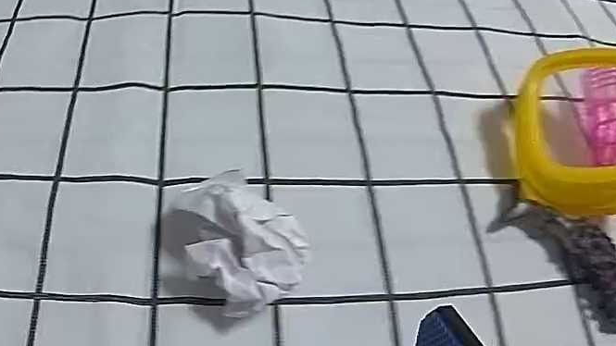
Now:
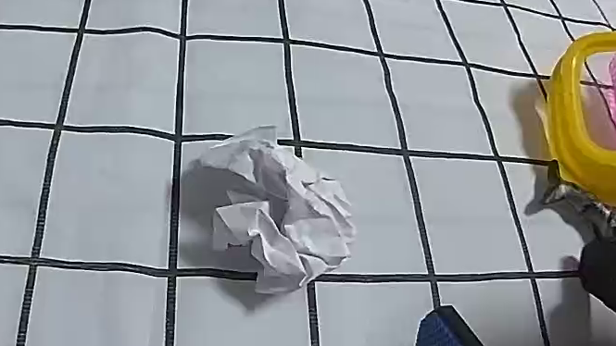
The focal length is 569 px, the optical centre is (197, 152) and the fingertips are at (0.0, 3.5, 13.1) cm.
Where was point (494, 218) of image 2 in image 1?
[454, 238]
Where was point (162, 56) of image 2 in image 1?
[146, 109]
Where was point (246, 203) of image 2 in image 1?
[211, 240]
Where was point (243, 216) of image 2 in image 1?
[207, 251]
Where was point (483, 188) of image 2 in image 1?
[444, 210]
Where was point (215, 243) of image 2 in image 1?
[189, 275]
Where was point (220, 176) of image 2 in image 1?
[190, 217]
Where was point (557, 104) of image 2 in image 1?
[521, 124]
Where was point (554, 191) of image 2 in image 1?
[514, 209]
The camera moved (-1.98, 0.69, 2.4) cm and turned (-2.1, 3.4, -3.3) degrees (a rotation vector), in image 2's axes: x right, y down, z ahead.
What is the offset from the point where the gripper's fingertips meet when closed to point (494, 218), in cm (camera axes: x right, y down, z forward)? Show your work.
In image 1: (454, 238)
Lens distortion: too large to triangulate
Depth ≈ 17.2 cm
Right of the camera ≈ 10.0 cm
Down from the camera ≈ 2.2 cm
Offset = (right, down, depth) − fingertips = (10.0, 2.2, 17.2) − (0.0, 3.5, 13.1) = (10.0, -1.3, 4.1) cm
Between the fingers? no
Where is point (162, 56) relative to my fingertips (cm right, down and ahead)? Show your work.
In image 1: (146, 109)
Lens distortion: small
Corrected for the turn = (146, 109) rotated by (2.1, -3.4, 3.3) degrees = (115, 84)
Disparity in x = 115 − 162 = -47 px
Pixels from centre = 115 − 197 = -82 px
Depth = (focal length × move right − pixels from centre × move ahead) / disparity = (569 × (-1.98) − (-82) × 2.4) / (-47) = (-1126.62 − (-196.8)) / (-47) = -929.82 / (-47) = 19.8 cm
Right of the camera = (x − centre x) × depth / focal length = (162 − 197) × 19.8 / 569 = -1.2 cm
Down from the camera = (y − centre y) × depth / focal length = (56 − 152) × 19.8 / 569 = -3.3 cm
Offset = (right, down, depth) − fingertips = (-1.2, -3.3, 19.8) − (0.0, 3.5, 13.1) = (-1.2, -6.8, 6.7) cm
Between the fingers? no
